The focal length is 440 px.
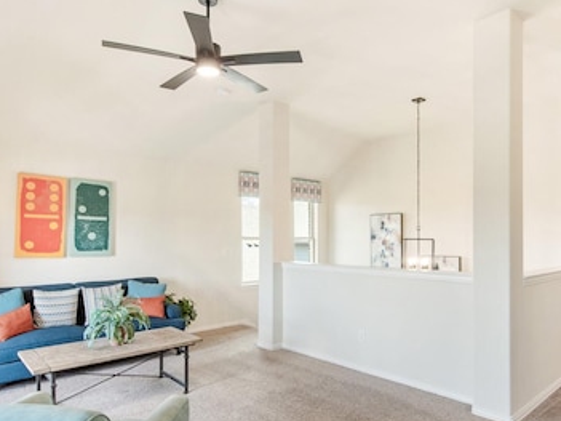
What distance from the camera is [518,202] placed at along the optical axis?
120 inches

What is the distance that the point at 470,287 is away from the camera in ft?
10.8

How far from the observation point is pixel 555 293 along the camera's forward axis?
3.57m

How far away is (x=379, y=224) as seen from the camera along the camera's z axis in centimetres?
697

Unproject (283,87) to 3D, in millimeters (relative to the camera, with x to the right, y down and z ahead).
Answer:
(53, -1302, 4746)

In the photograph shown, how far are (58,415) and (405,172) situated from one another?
241 inches

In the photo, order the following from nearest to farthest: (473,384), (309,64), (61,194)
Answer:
(473,384) → (309,64) → (61,194)

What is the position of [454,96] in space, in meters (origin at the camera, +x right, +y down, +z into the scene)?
(2.01, -1.29, 4.96)

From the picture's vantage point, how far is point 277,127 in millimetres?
5170

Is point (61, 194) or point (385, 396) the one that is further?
point (61, 194)

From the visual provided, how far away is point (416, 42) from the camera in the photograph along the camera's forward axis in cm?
366

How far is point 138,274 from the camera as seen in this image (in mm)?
5545

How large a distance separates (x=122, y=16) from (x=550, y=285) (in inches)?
157

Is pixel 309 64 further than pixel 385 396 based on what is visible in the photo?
Yes

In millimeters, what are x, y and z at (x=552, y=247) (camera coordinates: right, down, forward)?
(3169, 433, 4876)

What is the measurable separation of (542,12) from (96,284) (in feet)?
16.3

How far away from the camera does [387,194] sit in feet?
22.7

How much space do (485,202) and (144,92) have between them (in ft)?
11.0

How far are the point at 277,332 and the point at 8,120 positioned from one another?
3523 millimetres

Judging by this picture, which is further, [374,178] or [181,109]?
[374,178]

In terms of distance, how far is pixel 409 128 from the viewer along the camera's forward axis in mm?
6405

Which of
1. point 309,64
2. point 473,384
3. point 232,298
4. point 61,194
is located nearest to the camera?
point 473,384

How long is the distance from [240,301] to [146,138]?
2632 mm
